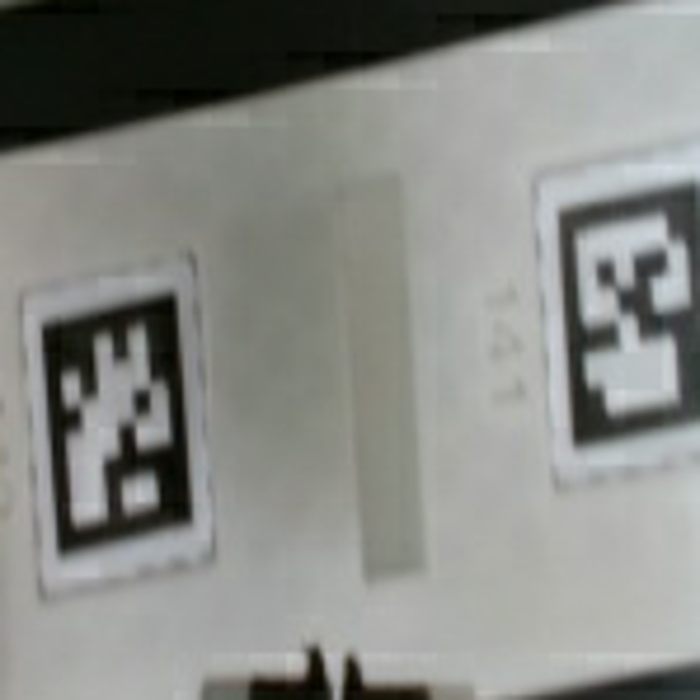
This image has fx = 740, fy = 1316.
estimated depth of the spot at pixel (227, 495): 11 centimetres
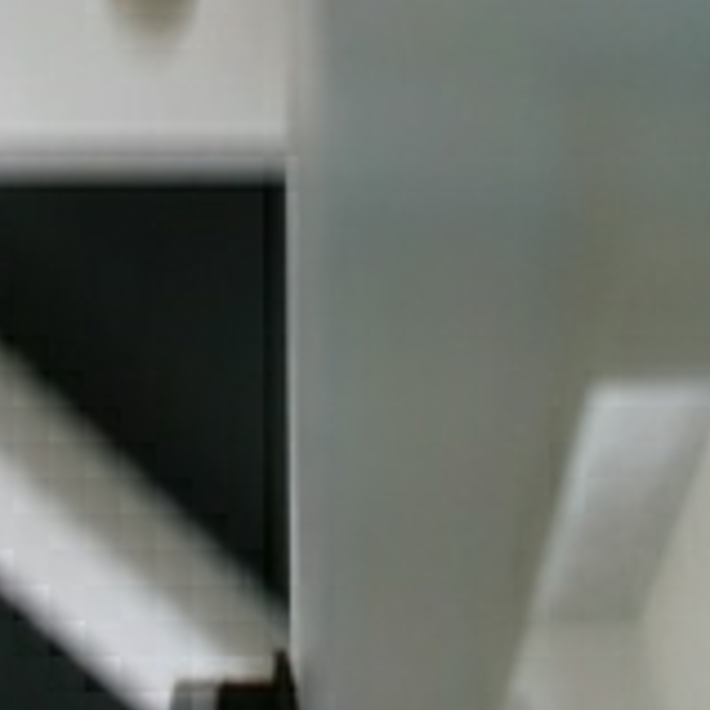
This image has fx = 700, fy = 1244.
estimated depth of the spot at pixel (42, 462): 22 centimetres
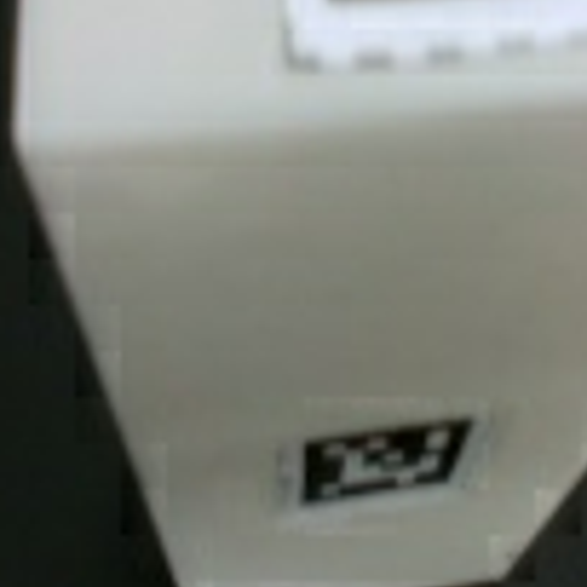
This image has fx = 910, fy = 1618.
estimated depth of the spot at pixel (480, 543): 15 centimetres
